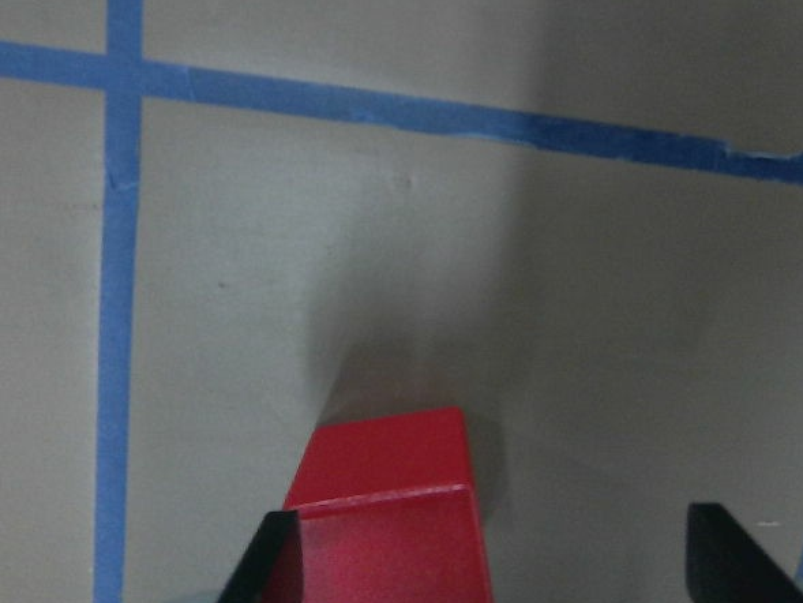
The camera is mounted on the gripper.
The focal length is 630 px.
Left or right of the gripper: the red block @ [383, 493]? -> Left, judging by the image.
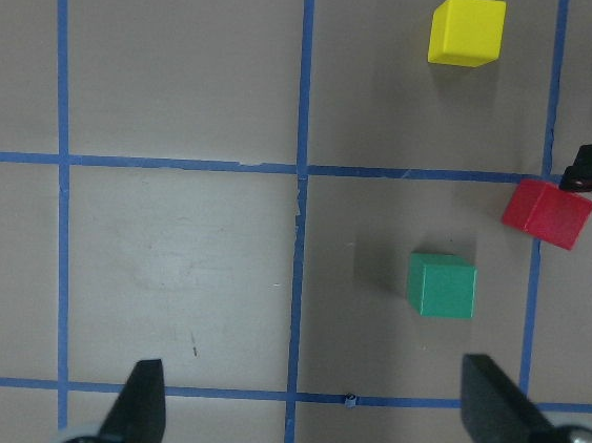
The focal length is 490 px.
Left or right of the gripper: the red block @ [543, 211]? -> Right, judging by the image.
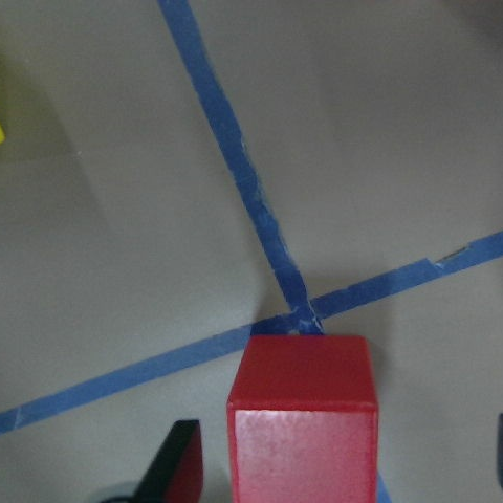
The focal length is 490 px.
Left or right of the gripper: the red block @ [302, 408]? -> Left, judging by the image.
